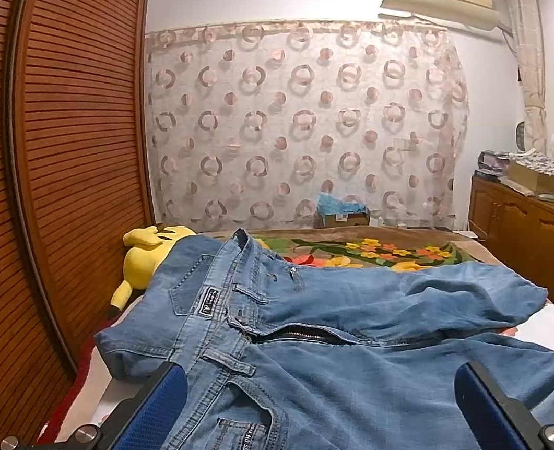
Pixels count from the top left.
Locate the waistband with one point.
Answer: (219, 338)
Please tell me the depth of the yellow plush toy as seen from the camera.
Answer: It's roughly 3.2 ft from the lens.
Estimate depth: the pants at (354, 370).
Answer: 1.0 ft.
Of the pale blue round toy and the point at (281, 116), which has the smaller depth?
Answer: I can't spot any pale blue round toy.
